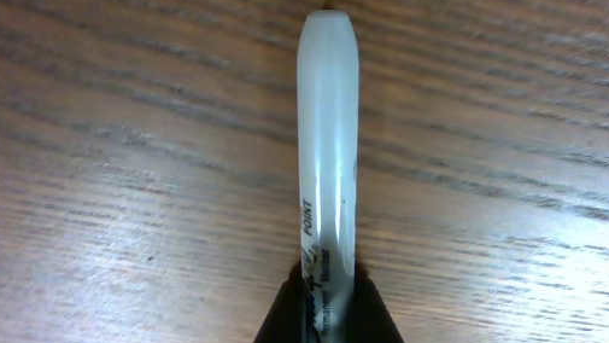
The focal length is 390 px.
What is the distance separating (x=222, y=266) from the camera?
9.8 centimetres

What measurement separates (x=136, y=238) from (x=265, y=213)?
33mm

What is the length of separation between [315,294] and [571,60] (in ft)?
0.22

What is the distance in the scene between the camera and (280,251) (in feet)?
0.31

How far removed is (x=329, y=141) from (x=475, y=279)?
0.05 m

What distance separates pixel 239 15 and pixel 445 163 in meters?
0.05

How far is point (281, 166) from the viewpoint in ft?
0.28

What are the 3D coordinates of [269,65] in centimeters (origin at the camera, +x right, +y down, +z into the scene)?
(-0.7, -2.0, 7.6)

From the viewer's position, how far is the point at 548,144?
7.6 cm

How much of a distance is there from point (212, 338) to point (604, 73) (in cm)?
11.2

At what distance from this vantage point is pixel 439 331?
0.10 meters

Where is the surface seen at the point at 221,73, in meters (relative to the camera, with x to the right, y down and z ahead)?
(-0.016, -0.019, 0.077)

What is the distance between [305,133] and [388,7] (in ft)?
0.09

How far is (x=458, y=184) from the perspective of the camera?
8.2cm

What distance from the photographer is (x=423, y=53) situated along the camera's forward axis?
0.234 ft

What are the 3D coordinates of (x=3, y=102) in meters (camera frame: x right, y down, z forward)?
(-0.062, -0.014, 0.085)

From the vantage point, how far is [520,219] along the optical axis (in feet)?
0.28

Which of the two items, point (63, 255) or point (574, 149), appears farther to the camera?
point (63, 255)

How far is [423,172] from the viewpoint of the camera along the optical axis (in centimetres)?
8.2

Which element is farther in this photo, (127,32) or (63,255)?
(63,255)
